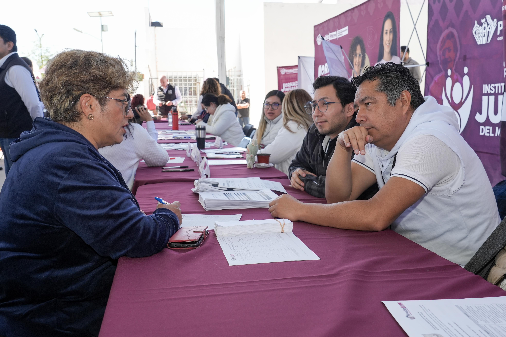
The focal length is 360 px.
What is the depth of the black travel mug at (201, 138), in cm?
346.3
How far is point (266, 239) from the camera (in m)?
1.11
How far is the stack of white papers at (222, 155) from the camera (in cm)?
305.3
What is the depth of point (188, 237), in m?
1.09
